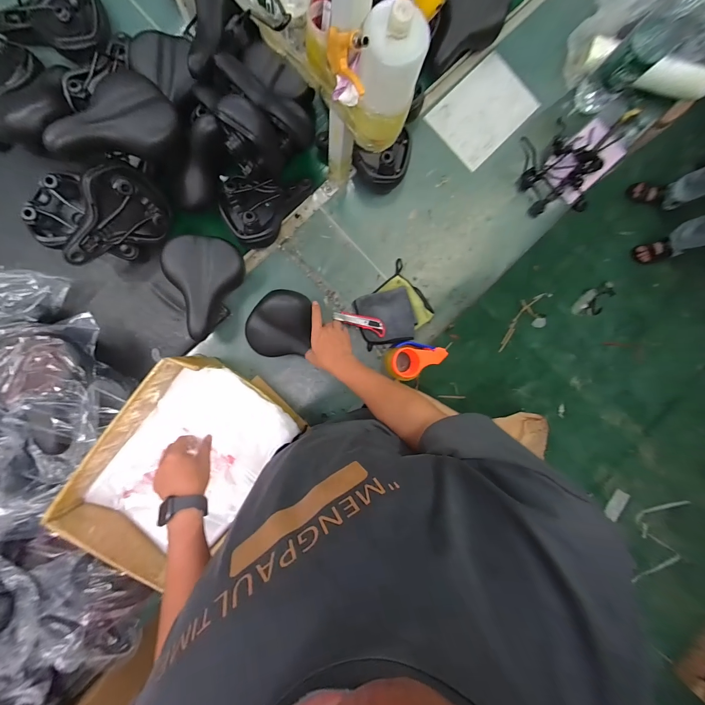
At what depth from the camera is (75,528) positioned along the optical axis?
623 mm

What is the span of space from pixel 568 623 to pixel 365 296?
74.4 cm

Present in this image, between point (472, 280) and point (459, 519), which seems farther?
point (472, 280)

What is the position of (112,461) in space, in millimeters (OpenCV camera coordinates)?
(-543, 247, 701)

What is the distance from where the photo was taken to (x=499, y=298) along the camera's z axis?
163.4 centimetres

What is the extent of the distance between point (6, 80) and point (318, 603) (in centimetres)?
124.1

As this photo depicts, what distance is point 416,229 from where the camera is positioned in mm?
887

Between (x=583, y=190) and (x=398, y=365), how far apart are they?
2.566 ft

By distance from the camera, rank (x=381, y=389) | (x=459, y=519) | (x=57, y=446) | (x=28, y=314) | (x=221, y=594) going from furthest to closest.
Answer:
(x=28, y=314)
(x=57, y=446)
(x=381, y=389)
(x=221, y=594)
(x=459, y=519)

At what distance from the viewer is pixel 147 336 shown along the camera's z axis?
0.813 m

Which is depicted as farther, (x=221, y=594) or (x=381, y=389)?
(x=381, y=389)

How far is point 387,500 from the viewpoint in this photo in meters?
0.273

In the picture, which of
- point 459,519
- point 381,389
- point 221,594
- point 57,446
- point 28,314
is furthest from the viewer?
point 28,314

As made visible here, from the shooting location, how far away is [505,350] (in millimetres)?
1693

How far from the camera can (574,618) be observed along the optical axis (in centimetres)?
17.9

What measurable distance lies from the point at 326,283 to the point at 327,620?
761 millimetres

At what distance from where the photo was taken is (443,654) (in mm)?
169

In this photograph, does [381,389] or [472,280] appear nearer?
[381,389]

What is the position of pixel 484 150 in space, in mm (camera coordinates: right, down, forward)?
(383, -588, 900)

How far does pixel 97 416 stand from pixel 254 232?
55.9cm

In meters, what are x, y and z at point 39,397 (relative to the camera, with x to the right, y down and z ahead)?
(-0.625, 0.090, 0.619)

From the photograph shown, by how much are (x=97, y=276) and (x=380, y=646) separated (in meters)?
0.974

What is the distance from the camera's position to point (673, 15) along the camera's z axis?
73.6 centimetres
